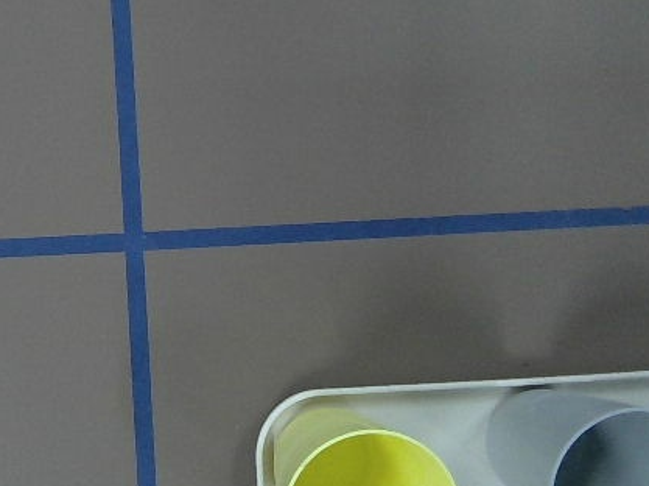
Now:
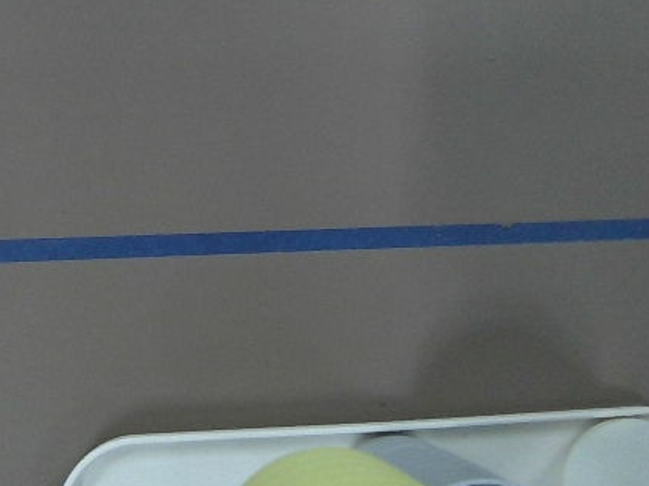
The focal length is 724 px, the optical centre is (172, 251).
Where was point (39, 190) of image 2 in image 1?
[232, 187]
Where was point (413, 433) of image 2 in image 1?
[554, 387]
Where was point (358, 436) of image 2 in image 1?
[509, 389]
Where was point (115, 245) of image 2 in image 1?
[295, 231]
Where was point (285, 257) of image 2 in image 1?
[437, 238]
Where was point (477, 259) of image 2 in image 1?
[603, 236]
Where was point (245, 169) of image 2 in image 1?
[401, 164]
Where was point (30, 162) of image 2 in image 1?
[224, 164]
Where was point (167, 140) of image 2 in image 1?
[336, 143]
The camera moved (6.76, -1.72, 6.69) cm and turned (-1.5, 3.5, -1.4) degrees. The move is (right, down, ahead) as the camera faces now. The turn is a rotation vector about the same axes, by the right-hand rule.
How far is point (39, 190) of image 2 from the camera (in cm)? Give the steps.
Match in image 1: (232, 187)
Lens distortion: small
Without the rotation = (232, 187) rotated by (1.5, -3.5, 1.4) degrees = (190, 169)
Disparity in x = 190 - 39 = 151 px
Pixels from centre = 190 - 172 = 18 px
Depth = (focal length · move right - pixels from centre · move ahead) / disparity = (724 · 6.76 - 18 · 6.69) / 151 = (4894.24 - 120.42) / 151 = 4773.82 / 151 = 31.6 cm
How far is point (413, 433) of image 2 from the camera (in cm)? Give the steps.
Match in image 1: (554, 387)
Lens distortion: small
Without the rotation = (554, 387) rotated by (1.5, -3.5, 1.4) degrees = (495, 372)
Disparity in x = 495 - 413 = 82 px
Pixels from centre = 495 - 172 = 323 px
Depth = (focal length · move right - pixels from centre · move ahead) / disparity = (724 · 6.76 - 323 · 6.69) / 82 = (4894.24 - 2160.87) / 82 = 2733.37 / 82 = 33.3 cm
